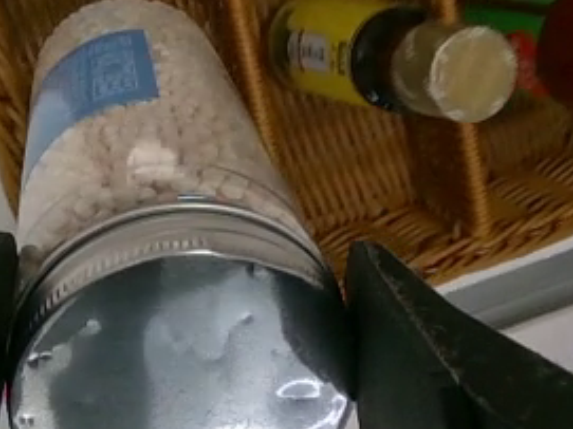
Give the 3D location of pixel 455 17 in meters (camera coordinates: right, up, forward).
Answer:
(0.069, 0.082, 0.345)

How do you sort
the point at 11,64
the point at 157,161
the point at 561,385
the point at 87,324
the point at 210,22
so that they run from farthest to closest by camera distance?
the point at 210,22 > the point at 11,64 > the point at 157,161 > the point at 87,324 > the point at 561,385

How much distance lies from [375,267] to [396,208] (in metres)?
0.296

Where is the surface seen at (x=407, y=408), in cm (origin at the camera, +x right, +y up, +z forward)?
(1.4, -2.3, 10.3)

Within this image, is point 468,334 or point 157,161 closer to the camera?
point 468,334

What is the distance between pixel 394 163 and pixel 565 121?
96mm

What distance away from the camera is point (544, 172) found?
429mm

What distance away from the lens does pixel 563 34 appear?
315mm

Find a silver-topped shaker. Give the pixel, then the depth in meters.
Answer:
(106, 104), 0.169 meters

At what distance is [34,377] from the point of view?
120mm

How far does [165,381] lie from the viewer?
12.4 centimetres

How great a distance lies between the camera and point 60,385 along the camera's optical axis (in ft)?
0.398

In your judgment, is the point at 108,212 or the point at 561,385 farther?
the point at 108,212

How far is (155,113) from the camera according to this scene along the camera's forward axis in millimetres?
163

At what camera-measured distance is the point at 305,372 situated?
0.427 feet

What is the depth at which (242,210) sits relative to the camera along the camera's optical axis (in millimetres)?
132

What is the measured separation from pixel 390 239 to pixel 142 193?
275 millimetres

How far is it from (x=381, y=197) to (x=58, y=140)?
270 millimetres
